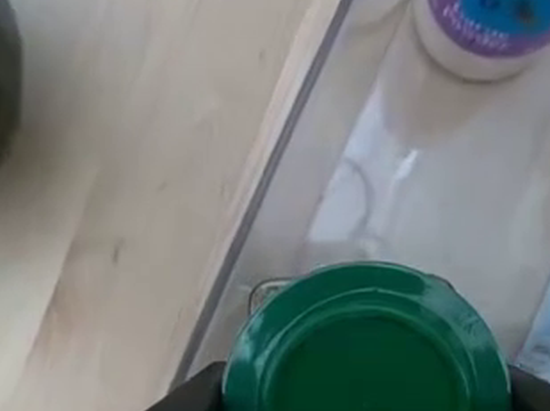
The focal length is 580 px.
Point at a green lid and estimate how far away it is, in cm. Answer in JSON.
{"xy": [369, 379], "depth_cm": 8.4}
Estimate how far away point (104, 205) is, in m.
0.199
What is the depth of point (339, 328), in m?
0.084
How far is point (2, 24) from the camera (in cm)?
15.5
